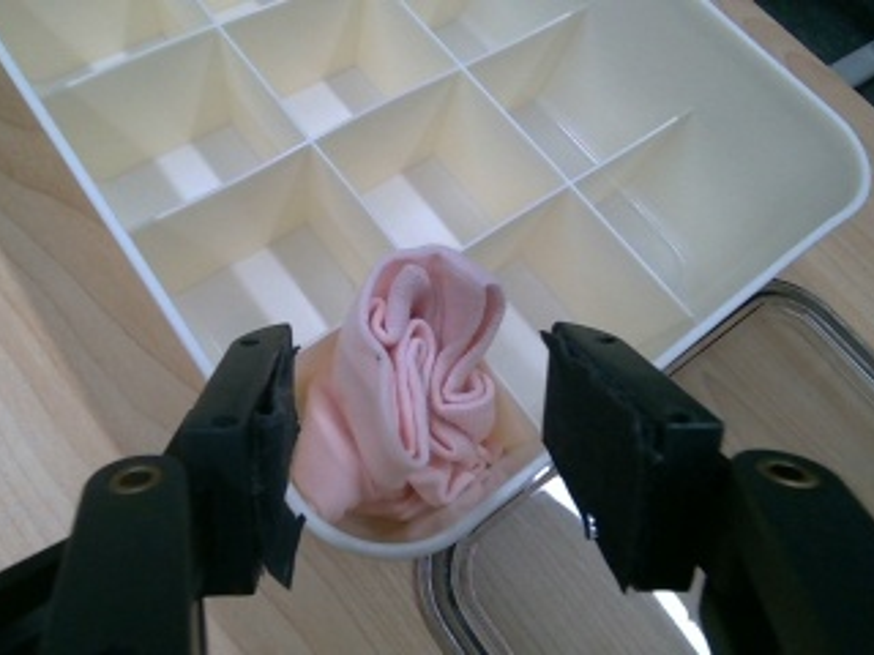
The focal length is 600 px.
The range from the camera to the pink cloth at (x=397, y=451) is 14.6 centimeters.
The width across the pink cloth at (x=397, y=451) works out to 5.0 centimeters.
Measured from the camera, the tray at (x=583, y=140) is 26.0 centimeters away.
